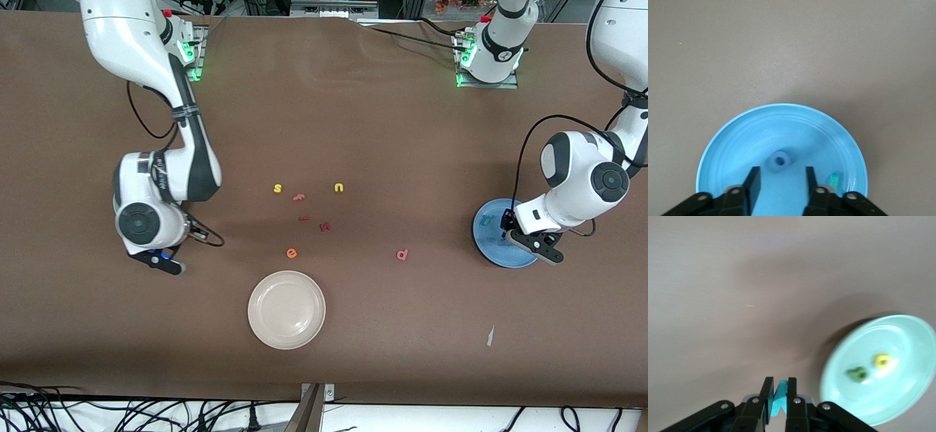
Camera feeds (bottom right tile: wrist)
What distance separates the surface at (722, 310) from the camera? 8.3 in.
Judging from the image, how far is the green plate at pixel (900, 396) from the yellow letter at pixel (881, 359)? 3.6 in.
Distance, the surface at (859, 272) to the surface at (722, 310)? 7.2 in.
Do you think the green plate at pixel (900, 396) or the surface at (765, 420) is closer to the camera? The surface at (765, 420).
